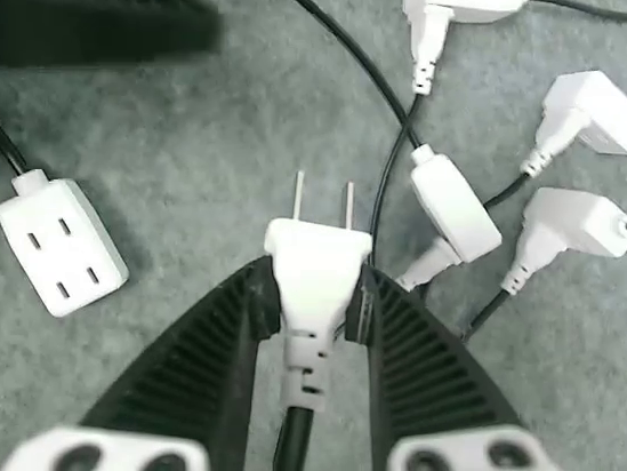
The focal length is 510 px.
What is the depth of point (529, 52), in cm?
26.9
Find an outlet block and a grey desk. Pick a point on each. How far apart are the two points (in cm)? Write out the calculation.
Outlet block: at (62, 246), depth ≈ 20.3 cm
Grey desk: at (178, 128), depth ≈ 22.8 cm
Gap across the image ≈ 6.2 cm
Depth gap = 22.8 − 20.3 = 2.5 cm
Total distance = √(gap across the image² + depth gap²) = √(6.2² + 2.5²) = 6.7 cm
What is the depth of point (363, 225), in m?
0.254
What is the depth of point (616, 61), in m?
0.282
